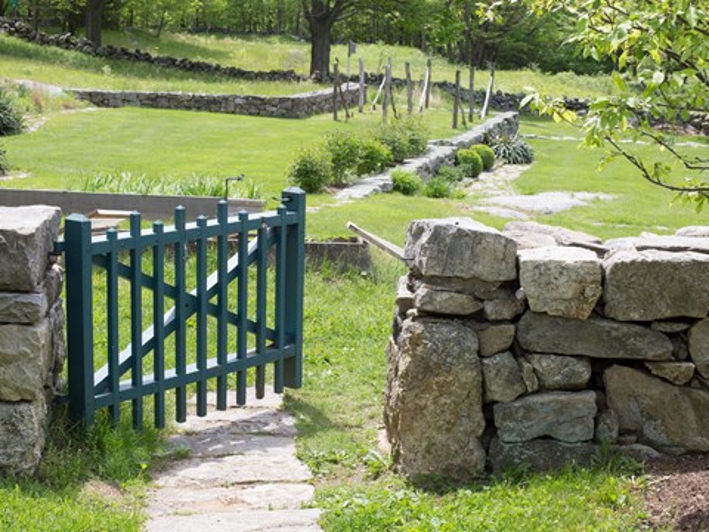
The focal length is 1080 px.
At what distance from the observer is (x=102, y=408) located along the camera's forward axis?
19.1 feet

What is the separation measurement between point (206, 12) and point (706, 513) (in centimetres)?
6059

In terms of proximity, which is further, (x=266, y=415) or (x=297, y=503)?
(x=266, y=415)

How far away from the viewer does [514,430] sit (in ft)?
17.7

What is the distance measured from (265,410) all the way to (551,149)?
799 inches

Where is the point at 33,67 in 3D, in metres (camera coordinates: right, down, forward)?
(-8.63, -5.34, 28.94)

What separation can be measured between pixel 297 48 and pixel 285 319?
146 feet

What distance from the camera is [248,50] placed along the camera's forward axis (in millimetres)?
45150

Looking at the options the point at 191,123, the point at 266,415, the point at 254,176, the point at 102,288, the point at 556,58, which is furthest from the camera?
the point at 556,58

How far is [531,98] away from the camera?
16.9 feet

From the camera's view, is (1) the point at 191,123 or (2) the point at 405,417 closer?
(2) the point at 405,417

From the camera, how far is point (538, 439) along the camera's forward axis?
5431 millimetres

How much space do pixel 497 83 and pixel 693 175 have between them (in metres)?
20.0

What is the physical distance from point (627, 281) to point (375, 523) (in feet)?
5.48

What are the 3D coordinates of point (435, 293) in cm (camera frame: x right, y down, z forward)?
(40, 14, 536)

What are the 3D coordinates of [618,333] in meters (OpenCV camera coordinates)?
(1.29, 0.33, 5.26)

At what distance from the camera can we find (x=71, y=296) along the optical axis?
551 centimetres

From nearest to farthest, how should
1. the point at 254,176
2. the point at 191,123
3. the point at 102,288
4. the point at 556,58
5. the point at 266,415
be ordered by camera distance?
the point at 266,415 → the point at 102,288 → the point at 254,176 → the point at 191,123 → the point at 556,58

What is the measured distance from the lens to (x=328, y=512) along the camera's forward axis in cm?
502

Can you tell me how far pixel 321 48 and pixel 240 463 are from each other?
1304 inches

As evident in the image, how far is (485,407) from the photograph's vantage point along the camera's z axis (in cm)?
547

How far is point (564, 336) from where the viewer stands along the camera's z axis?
17.4ft

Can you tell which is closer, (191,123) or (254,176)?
(254,176)
